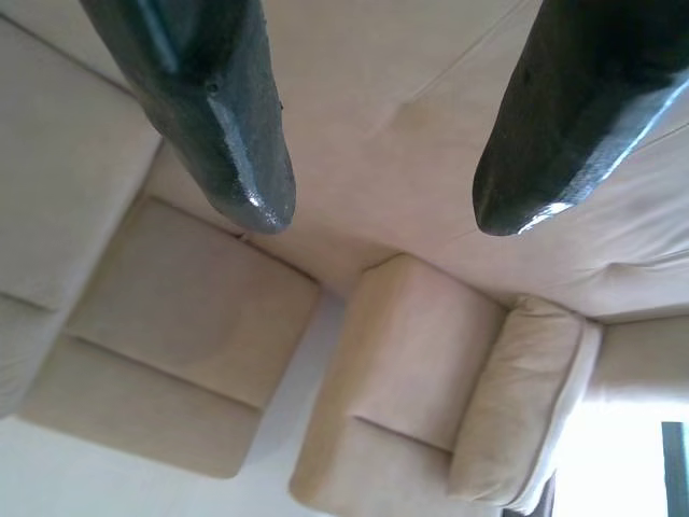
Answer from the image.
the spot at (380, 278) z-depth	40.2 inches
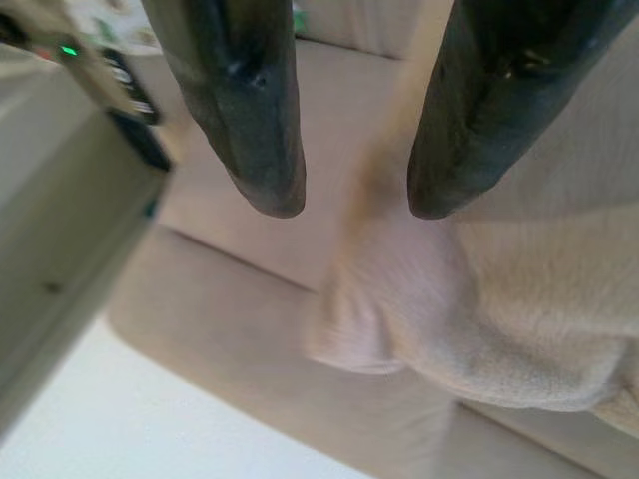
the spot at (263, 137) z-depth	2.5 inches
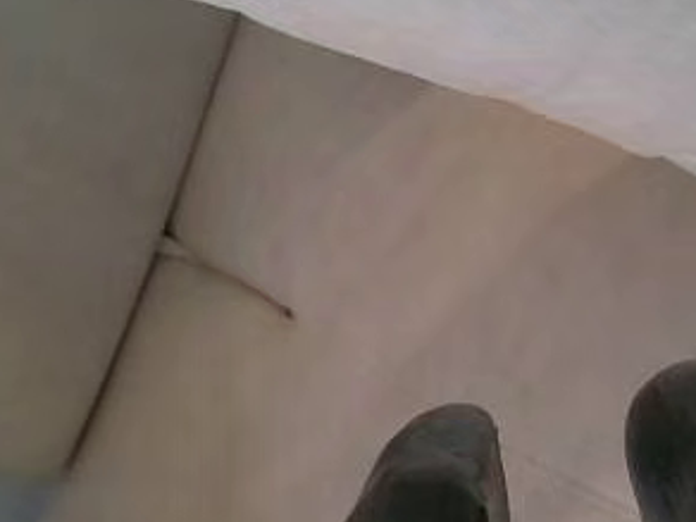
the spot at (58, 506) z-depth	41.1 inches
